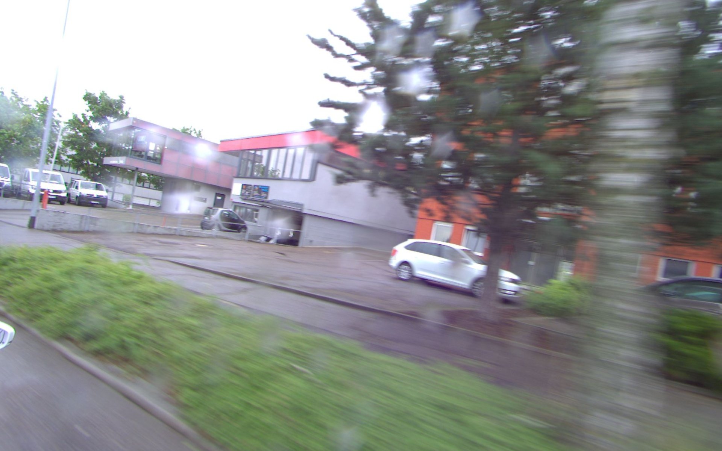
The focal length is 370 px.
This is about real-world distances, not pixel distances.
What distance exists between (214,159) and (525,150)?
3391 cm

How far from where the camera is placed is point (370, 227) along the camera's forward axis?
23.8 metres

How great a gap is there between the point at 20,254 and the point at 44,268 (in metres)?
1.73

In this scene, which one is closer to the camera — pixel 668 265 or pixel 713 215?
pixel 713 215

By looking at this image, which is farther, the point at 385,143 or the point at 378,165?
the point at 378,165

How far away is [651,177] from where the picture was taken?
7.60 ft

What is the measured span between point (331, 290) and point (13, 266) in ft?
17.3

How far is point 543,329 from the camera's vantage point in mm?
6905

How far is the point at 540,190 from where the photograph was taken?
16.2 feet

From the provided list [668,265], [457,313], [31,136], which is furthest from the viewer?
[31,136]

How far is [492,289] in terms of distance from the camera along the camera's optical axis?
667 cm

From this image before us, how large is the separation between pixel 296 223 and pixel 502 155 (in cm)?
2104

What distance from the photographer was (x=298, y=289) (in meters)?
7.58

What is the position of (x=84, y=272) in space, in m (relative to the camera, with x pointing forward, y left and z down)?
(4.96, 3.72, 0.48)

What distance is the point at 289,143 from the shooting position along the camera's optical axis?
22.5 metres

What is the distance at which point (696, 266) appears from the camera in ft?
44.0

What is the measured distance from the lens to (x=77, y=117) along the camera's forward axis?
36.1 metres

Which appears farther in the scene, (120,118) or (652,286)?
(120,118)

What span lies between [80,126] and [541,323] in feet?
141

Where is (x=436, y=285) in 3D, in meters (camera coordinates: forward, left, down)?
(12.45, -2.46, 1.62)

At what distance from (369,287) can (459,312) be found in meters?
2.97

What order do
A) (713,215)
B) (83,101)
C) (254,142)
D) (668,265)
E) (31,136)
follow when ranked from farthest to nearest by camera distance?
(83,101), (31,136), (254,142), (668,265), (713,215)

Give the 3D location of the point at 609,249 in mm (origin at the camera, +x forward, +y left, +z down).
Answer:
(2270, -1509, 84)
